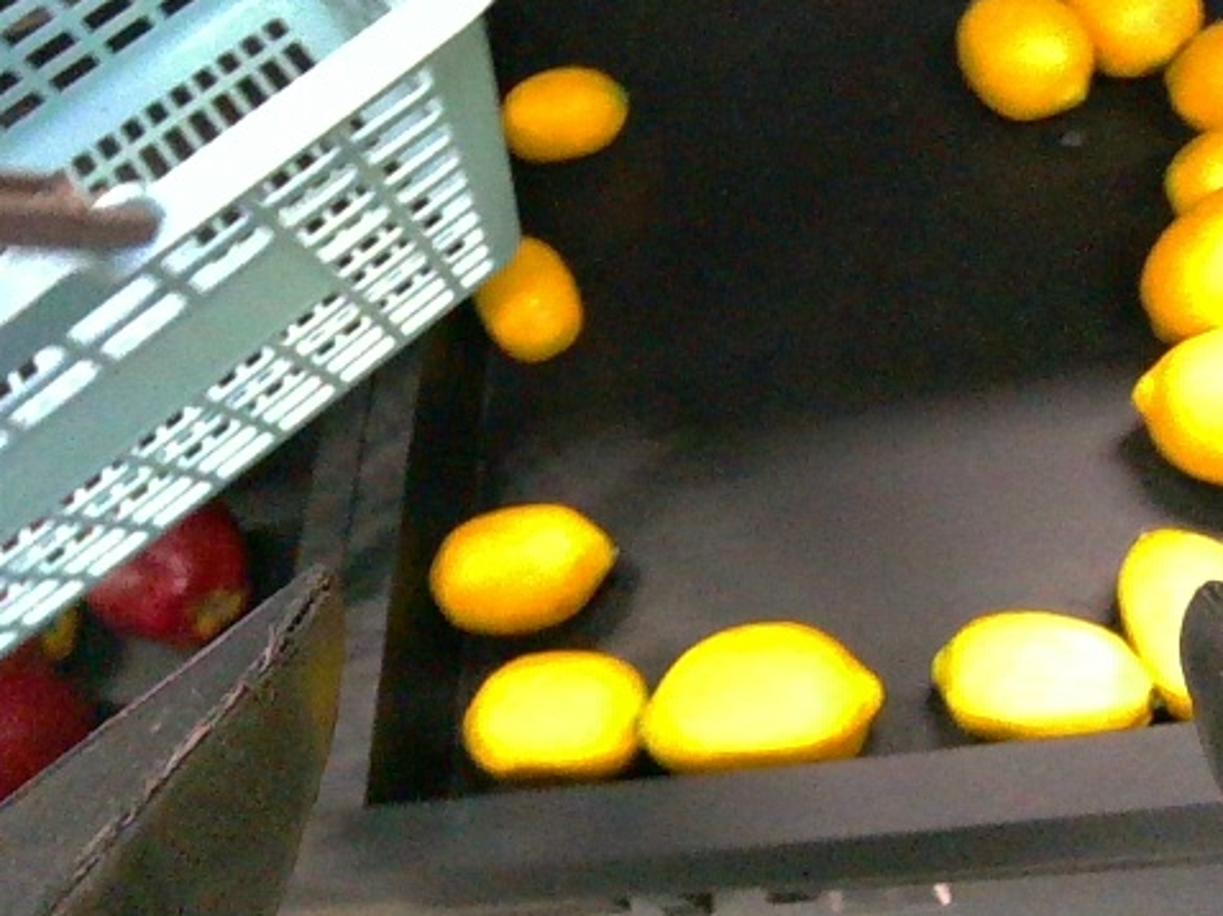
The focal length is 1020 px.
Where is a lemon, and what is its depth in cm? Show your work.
Location: (766, 692)
Endpoints: (651, 702), (881, 685)
Apparent size = sqrt((881 - 651)^2 + (702 - 685)^2) = 231 px
Real size ≈ 9.1 cm
Depth = focal length * real size / apparent size = 1020 * 9.1 / 231 = 40.2 cm
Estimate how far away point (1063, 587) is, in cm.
42.1
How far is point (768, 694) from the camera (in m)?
0.39
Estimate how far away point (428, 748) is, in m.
0.45
